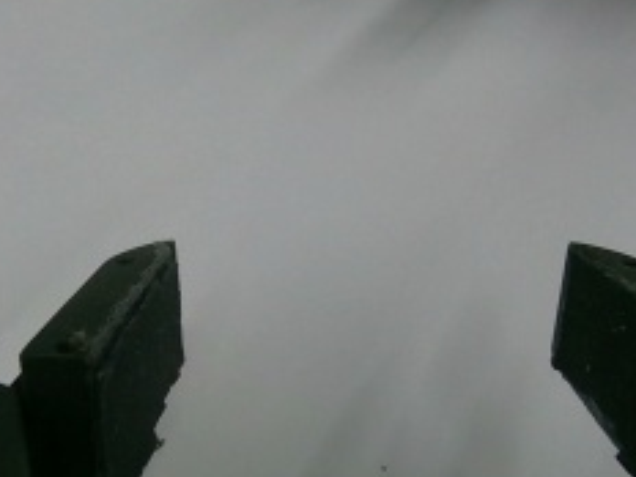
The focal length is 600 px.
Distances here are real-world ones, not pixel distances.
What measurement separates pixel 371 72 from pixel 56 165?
0.408 feet

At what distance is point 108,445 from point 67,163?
0.165m

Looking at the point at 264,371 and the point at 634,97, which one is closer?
the point at 264,371

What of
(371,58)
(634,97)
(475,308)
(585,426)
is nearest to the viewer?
(585,426)

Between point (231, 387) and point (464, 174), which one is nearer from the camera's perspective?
point (231, 387)

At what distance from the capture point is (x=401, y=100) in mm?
226

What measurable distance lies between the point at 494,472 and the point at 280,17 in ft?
0.701

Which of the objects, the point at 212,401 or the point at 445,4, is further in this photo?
the point at 445,4

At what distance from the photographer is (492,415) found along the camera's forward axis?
14.3cm

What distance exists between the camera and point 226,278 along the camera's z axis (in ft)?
0.573

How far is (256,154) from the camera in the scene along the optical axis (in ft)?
0.690

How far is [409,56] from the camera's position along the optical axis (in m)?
0.245

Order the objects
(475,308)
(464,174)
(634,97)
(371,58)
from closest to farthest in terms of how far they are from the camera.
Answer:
(475,308)
(464,174)
(634,97)
(371,58)

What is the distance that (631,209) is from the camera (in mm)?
183

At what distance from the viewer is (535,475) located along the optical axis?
0.133 m

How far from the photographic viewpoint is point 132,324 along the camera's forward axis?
0.255 feet

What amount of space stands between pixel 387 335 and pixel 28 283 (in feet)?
0.352

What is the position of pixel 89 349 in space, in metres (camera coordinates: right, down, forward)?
(-0.026, 0.013, 0.068)

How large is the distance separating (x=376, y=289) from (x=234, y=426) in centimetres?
5.4

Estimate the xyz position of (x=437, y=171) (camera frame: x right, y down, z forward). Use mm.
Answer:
(40, -22, 200)

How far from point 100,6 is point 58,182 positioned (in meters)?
0.123

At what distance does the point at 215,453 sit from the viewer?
0.460 ft

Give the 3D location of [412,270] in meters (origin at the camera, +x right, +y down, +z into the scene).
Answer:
(0.027, 0.009, 0.173)
